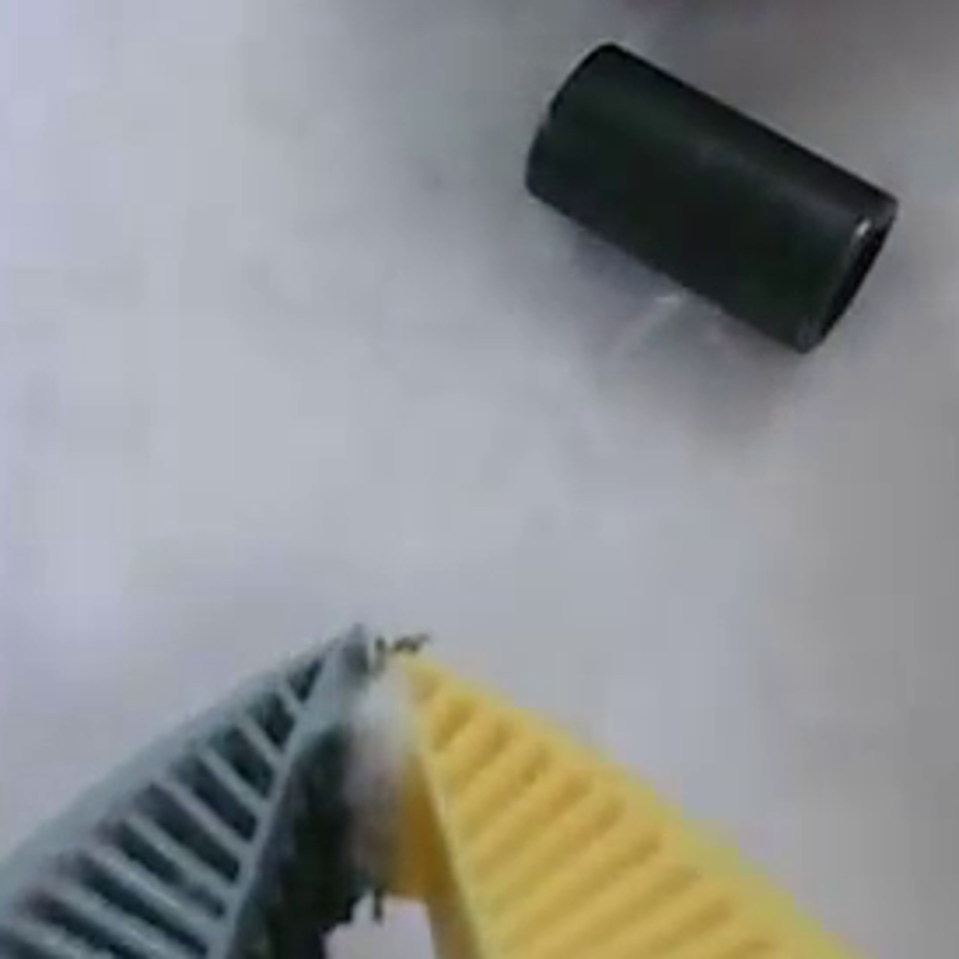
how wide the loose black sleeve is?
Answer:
18 mm
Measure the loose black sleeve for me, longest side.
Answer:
38 mm
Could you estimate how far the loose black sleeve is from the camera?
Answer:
164 mm
